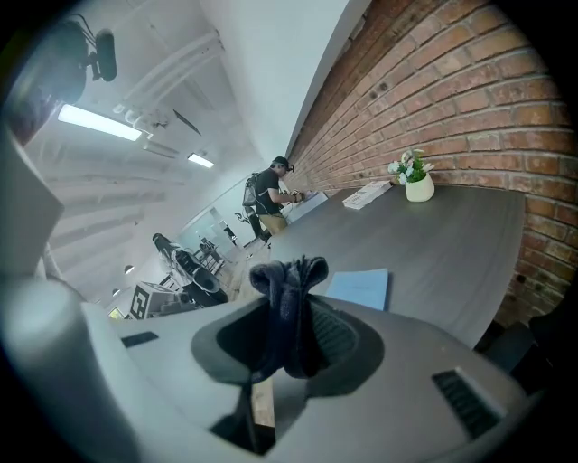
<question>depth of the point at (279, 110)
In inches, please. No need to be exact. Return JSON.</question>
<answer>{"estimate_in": 38}</answer>
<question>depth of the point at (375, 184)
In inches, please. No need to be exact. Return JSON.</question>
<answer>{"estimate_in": 28}</answer>
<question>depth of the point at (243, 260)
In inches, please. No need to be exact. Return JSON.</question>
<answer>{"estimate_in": 151}</answer>
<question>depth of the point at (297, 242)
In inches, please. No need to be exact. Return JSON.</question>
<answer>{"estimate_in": 30}</answer>
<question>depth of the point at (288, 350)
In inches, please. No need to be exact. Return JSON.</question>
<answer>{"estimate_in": 3}</answer>
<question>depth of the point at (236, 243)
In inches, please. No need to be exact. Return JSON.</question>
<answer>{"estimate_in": 201}</answer>
